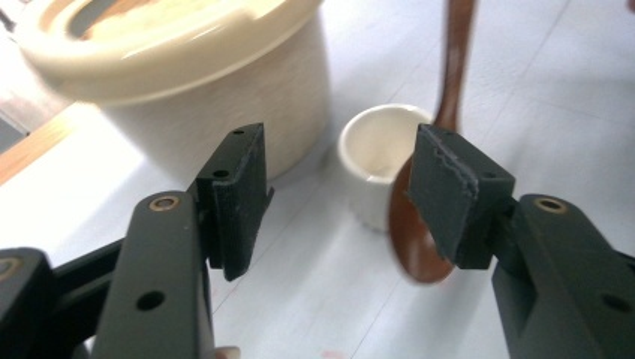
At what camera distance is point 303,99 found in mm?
228

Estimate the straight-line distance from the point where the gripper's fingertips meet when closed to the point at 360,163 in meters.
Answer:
0.132

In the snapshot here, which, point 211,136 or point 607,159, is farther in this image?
point 607,159

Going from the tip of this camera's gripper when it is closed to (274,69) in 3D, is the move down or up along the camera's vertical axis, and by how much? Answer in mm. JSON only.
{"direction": "up", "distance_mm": 61}

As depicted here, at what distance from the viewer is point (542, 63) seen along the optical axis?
304 millimetres

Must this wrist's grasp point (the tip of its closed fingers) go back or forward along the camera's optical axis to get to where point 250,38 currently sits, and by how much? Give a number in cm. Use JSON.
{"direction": "forward", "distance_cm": 5.2}

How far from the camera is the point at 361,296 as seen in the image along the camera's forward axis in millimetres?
215

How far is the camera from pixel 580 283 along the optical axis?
0.057 meters

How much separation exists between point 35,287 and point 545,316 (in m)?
0.096

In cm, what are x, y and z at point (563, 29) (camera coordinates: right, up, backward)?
(24.9, 15.3, -32.6)

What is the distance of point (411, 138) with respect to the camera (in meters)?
0.222

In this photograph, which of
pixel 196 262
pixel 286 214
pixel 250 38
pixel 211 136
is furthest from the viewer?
pixel 286 214

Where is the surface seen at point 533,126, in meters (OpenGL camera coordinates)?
(0.178, 0.044, -0.265)

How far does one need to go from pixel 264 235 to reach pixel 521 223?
0.670ft

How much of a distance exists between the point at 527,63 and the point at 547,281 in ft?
1.050

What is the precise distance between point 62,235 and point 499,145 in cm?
38.9

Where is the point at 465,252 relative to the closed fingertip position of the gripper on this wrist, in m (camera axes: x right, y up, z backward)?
(0.036, -0.025, 0.018)

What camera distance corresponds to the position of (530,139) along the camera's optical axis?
0.258 m

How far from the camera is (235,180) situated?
83 mm

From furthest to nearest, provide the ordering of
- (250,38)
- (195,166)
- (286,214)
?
(286,214) > (195,166) > (250,38)

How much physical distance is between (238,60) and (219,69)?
0.011 meters

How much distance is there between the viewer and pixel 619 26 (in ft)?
1.032

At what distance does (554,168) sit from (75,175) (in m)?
0.440

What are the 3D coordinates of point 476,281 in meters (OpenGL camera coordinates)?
(0.101, -0.065, -0.206)

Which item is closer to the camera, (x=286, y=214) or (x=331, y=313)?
(x=331, y=313)

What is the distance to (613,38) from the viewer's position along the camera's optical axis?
30.7 centimetres

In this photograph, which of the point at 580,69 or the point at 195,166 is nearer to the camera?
the point at 195,166
